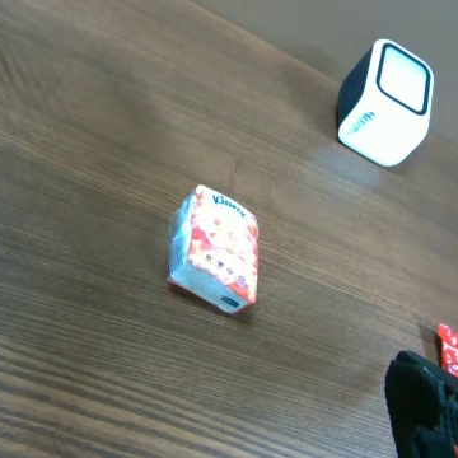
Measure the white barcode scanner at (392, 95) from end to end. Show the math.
Actual size ≈ 13.6 cm
Edges: (357, 151), (417, 57)
Size in the image = sqrt((417 - 357)^2 + (151 - 57)^2) = 112 px
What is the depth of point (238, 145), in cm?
38.8
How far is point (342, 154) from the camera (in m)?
0.465
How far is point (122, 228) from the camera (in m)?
0.274
